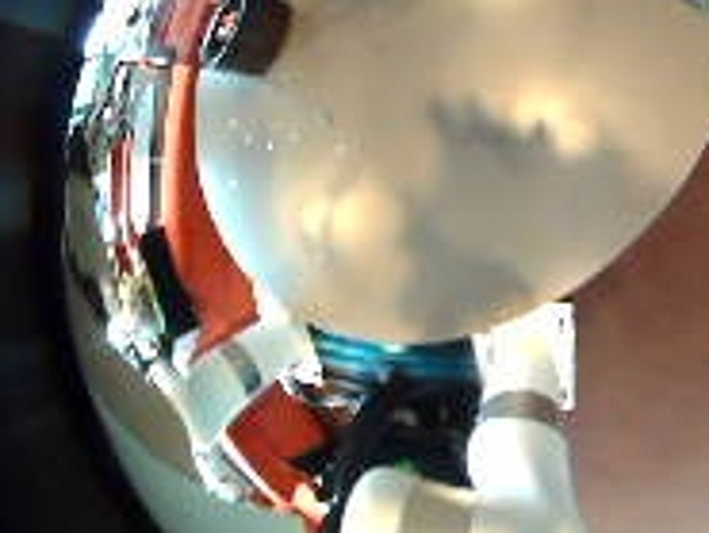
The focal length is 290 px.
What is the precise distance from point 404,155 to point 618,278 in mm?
997

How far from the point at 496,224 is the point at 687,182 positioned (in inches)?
39.22

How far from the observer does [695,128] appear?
0.107 metres

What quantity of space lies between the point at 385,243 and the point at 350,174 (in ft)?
0.285

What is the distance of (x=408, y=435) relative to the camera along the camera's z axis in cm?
47.0

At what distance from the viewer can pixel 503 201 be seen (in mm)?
249

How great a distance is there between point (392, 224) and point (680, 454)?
6.271 feet

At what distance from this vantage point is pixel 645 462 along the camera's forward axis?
89.1 centimetres

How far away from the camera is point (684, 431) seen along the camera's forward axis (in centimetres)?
71.6

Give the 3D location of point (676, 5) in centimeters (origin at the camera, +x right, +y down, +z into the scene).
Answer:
(24.4, -26.4, 8.2)

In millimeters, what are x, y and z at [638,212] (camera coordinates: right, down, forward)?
(241, -44, 168)

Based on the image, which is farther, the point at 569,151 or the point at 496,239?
the point at 496,239

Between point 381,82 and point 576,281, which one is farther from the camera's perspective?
point 381,82

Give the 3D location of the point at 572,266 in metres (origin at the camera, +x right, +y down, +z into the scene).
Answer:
(0.197, 0.006, 0.223)

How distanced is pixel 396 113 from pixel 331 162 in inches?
4.02

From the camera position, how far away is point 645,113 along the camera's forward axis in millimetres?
138

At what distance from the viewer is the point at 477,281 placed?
0.953ft

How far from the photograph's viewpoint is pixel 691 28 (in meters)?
0.078

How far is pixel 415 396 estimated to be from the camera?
1.632ft

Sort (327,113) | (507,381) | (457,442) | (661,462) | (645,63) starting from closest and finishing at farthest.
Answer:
(645,63) → (507,381) → (327,113) → (457,442) → (661,462)

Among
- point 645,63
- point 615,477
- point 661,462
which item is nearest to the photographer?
point 645,63

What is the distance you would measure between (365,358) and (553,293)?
1.182ft
